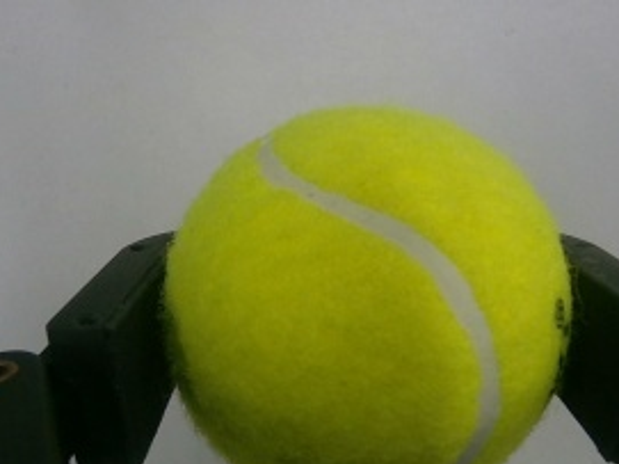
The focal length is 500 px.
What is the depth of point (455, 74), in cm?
19.9
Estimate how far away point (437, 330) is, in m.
0.07
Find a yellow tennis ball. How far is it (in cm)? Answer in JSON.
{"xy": [368, 307], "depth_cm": 6.7}
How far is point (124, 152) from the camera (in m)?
0.20
